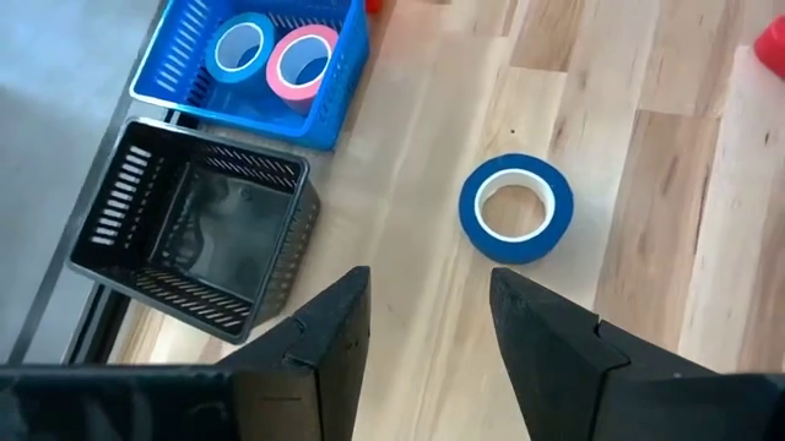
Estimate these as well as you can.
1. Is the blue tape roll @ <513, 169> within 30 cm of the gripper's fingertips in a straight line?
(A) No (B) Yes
(B)
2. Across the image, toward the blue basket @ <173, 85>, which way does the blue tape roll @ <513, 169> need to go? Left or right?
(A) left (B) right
(A)
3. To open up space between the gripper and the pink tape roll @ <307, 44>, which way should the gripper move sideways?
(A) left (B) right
(B)
